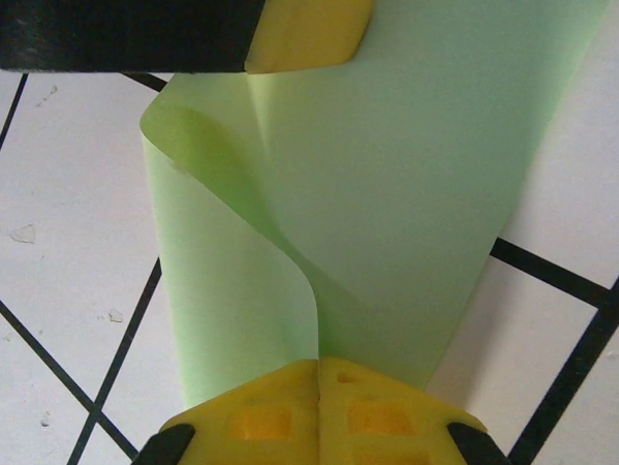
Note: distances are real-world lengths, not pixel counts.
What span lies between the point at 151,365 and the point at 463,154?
10.2cm

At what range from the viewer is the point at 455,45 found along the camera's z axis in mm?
88

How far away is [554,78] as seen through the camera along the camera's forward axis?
80 mm

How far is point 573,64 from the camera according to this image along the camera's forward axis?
7.9cm

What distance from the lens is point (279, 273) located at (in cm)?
10.4

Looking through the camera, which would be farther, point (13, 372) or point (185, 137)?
point (13, 372)

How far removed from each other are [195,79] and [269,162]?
0.037 metres

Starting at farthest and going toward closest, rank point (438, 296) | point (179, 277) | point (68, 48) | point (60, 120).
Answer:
1. point (60, 120)
2. point (179, 277)
3. point (438, 296)
4. point (68, 48)

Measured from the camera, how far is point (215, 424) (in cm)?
6.4

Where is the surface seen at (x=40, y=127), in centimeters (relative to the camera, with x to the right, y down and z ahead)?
(-10.0, -3.9, 15.0)

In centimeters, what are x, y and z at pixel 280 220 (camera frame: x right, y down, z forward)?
(-0.7, -0.3, 10.4)

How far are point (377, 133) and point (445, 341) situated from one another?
0.048 meters

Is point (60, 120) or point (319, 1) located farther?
point (60, 120)

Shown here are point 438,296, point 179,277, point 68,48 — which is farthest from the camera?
point 179,277

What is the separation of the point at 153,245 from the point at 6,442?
0.321 ft

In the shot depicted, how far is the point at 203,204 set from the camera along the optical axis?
11.5 centimetres

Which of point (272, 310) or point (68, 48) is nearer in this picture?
point (68, 48)

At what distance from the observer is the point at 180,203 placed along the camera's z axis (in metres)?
0.118

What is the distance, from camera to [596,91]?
7.7cm

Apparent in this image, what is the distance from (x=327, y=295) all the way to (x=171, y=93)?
0.077m

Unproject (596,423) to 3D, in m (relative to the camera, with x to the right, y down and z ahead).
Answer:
(0.052, 0.035, 0.074)

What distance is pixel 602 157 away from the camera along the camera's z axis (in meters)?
0.076
